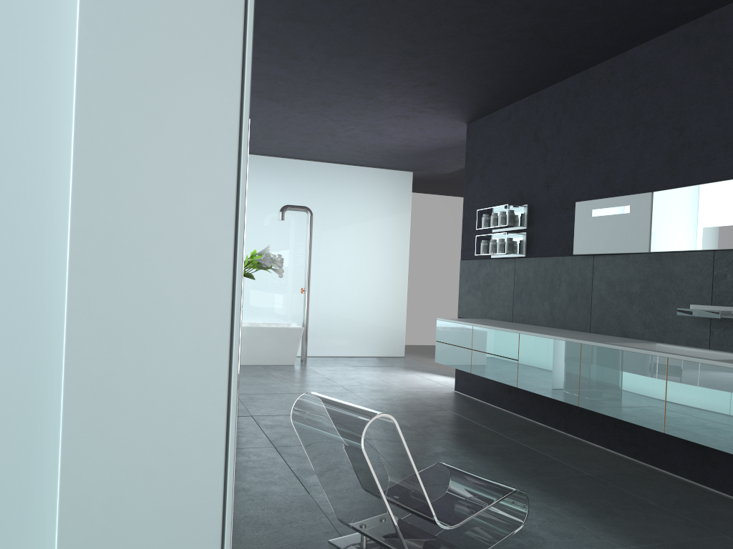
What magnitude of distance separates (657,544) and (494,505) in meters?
0.98

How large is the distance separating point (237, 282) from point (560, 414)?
230 inches

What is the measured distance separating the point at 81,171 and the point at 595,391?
15.0ft

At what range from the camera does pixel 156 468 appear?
4.98 feet

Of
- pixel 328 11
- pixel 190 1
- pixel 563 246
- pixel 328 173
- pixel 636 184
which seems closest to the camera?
pixel 190 1

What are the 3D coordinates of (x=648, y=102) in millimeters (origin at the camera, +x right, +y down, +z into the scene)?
(2540, -1673, 5709)

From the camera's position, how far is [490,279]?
8.16m

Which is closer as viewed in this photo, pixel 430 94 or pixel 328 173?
pixel 430 94

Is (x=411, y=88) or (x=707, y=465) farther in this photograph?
(x=411, y=88)

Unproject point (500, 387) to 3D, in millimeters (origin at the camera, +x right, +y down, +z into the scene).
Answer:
(1658, 1237, 7881)

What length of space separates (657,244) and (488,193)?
3.11 metres

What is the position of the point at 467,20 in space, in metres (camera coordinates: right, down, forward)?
(0.87, -2.31, 5.47)

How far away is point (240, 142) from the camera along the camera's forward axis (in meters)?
1.59

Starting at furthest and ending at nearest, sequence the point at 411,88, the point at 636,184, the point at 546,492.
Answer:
the point at 411,88 → the point at 636,184 → the point at 546,492

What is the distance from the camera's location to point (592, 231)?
6.20 m

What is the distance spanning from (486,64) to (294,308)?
6739 mm

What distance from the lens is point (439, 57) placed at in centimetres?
639

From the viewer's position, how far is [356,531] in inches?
149

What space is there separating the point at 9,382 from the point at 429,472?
3.40 meters

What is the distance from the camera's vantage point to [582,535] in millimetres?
3874

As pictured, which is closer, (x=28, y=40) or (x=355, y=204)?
(x=28, y=40)

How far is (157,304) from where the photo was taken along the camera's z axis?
1.51 metres

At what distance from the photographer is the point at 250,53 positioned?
157cm
